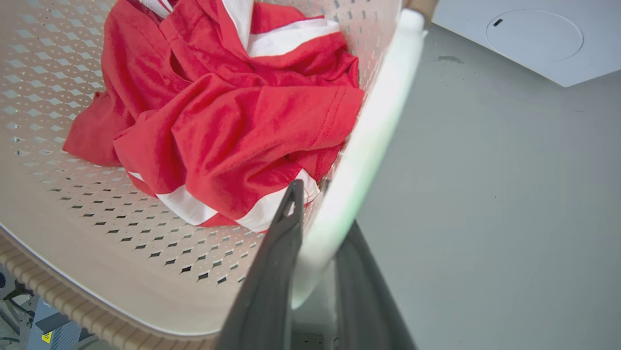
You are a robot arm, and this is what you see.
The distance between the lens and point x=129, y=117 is 208 mm.
